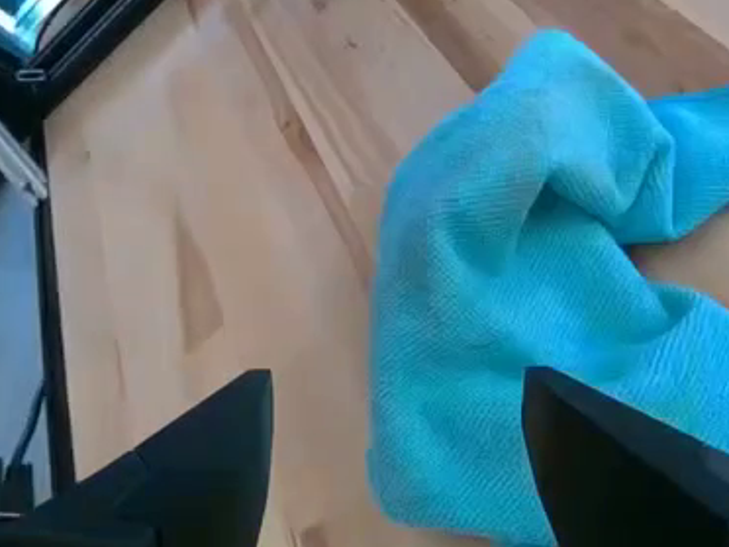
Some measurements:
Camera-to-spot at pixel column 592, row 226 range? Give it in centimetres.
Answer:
around 22.6 cm
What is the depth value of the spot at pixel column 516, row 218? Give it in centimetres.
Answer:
around 21.1 cm
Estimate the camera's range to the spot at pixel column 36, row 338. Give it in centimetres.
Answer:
around 45.1 cm
